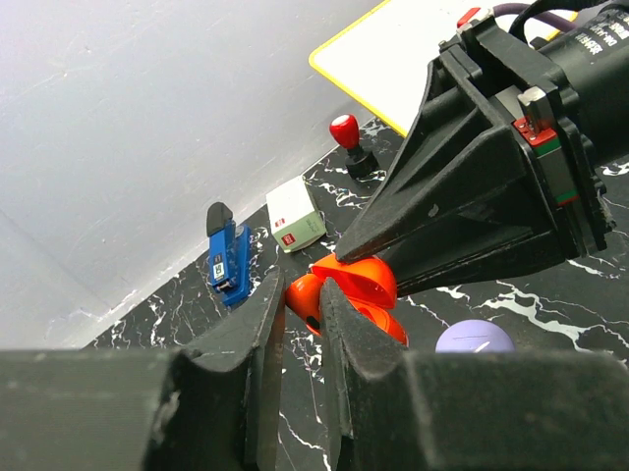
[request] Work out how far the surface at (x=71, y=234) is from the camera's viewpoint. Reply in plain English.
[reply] 52.0 centimetres from the camera.
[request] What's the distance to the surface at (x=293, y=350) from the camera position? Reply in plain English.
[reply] I'd estimate 34.4 centimetres.
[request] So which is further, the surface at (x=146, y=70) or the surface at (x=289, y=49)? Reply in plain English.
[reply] The more distant is the surface at (x=289, y=49).
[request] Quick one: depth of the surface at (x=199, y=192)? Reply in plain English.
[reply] I'd estimate 57.8 centimetres.
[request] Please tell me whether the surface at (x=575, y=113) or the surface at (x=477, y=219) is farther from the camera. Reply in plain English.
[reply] Farther: the surface at (x=477, y=219)
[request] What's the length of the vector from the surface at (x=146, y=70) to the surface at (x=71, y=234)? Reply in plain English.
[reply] I'd say 24.2 centimetres.
